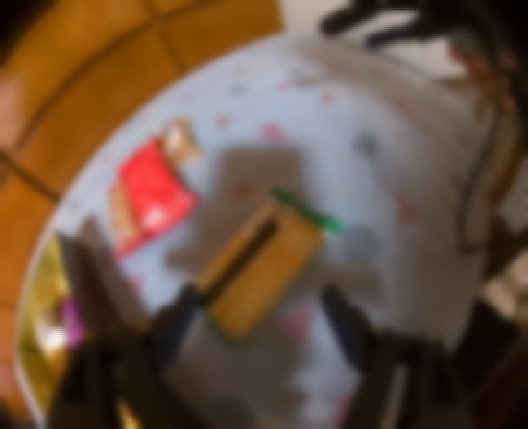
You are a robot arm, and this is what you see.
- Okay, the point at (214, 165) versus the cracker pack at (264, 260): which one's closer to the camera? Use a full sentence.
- Between the cracker pack at (264, 260) and the point at (214, 165), the nearer to the camera turns out to be the cracker pack at (264, 260).
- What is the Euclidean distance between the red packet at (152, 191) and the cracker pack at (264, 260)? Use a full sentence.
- The segment joining the red packet at (152, 191) and the cracker pack at (264, 260) has a length of 0.123 m.
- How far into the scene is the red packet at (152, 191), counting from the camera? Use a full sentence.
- Along the camera's viewing axis, the red packet at (152, 191) is 0.167 m out.
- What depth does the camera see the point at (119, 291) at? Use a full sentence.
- Looking through the camera, the point at (119, 291) is about 0.155 m away.
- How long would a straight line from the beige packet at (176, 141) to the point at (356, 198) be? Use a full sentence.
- distance from the beige packet at (176, 141) to the point at (356, 198) is roughly 0.186 m
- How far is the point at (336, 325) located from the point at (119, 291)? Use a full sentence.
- The real-world distance between the point at (336, 325) and the point at (119, 291) is approximately 0.186 m.
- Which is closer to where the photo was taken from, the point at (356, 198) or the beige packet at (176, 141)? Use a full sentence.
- Of the point at (356, 198) and the beige packet at (176, 141), nearest the camera position is the point at (356, 198).
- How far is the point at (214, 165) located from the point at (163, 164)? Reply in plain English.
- Straight-line distance, the point at (214, 165) to the point at (163, 164): 0.050 m.
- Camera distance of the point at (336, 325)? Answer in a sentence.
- The distance from the camera to the point at (336, 325) comes out to 0.086 m.
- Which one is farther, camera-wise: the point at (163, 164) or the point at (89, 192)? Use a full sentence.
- For the point at (163, 164) versus the point at (89, 192), the deeper object is the point at (89, 192).
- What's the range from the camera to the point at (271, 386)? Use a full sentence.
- The photo places the point at (271, 386) at a depth of 0.106 m.
